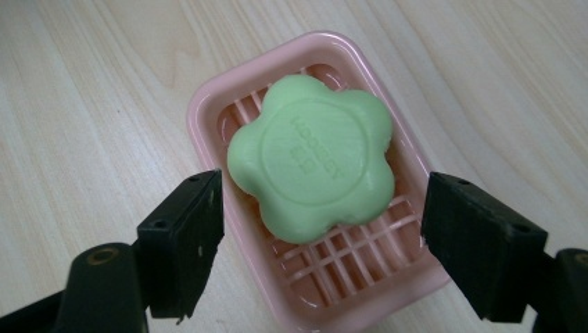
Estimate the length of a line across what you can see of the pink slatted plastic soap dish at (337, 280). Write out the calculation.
Physical size ~ 12.1 cm
Edges: (259, 57), (387, 314)
Size in pixels = sqrt((387 - 259)**2 + (314 - 57)**2) = 287 px
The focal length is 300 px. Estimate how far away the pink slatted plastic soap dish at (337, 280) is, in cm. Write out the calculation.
Depth = focal length * physical size / size in pixels = 300 * 12.1 / 287 = 12.6 cm
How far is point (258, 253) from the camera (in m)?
0.12
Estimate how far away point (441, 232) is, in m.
0.09
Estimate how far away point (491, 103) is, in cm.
16.2
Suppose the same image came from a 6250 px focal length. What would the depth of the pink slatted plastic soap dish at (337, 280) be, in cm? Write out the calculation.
Depth = focal length * physical size / size in pixels = 6250 * 12.1 / 287 = 263.5 cm
